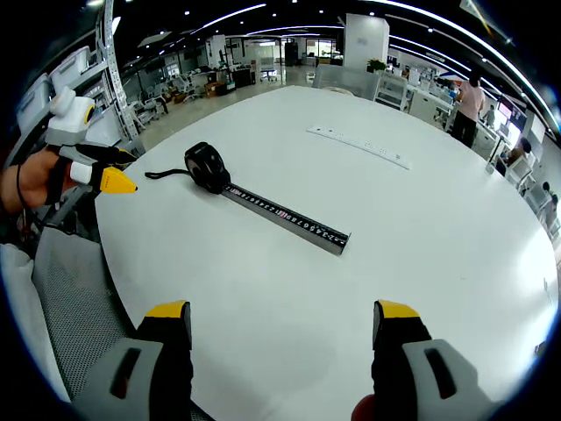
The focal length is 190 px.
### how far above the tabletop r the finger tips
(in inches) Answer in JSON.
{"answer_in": 3.4}

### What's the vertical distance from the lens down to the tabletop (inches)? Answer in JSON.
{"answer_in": 8.8}

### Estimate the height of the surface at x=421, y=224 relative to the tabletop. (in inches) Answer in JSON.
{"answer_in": 0.0}

